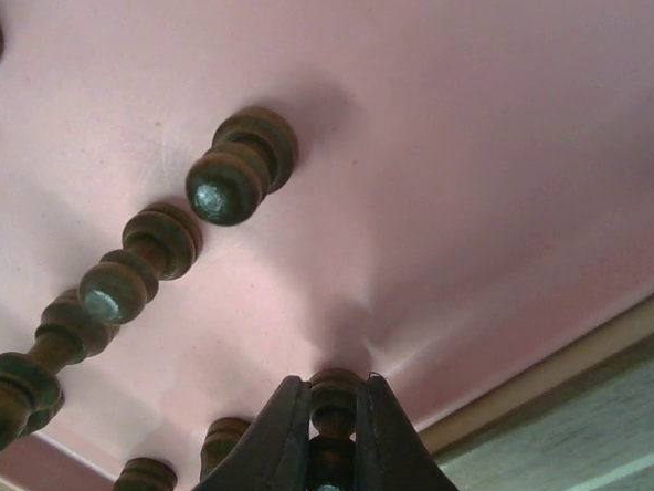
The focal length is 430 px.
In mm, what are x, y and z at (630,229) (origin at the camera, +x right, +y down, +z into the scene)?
(59, -3, 83)

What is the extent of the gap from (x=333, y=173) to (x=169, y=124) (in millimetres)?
34

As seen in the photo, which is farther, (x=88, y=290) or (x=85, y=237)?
(x=85, y=237)

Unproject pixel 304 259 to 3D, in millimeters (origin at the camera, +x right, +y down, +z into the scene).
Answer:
(-5, 3, 96)

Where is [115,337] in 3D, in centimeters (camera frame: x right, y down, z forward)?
(-5.6, 2.4, 11.4)

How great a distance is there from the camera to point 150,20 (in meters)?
0.08

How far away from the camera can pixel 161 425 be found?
0.13 m

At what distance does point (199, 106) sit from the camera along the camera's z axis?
0.08 metres

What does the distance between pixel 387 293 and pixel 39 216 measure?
8.2cm

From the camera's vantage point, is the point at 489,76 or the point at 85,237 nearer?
the point at 489,76

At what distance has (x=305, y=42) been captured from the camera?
0.08 metres

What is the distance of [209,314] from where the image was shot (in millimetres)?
107

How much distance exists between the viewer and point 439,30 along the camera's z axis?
0.07m

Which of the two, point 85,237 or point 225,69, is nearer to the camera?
point 225,69

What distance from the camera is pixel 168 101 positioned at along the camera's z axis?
0.08 m

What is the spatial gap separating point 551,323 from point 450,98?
0.05 meters

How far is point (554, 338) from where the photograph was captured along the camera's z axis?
3.38 inches

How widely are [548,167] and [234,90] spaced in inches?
2.39

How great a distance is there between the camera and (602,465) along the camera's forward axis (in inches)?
3.38

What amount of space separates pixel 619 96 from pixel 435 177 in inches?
1.33

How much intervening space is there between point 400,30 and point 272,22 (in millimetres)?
22
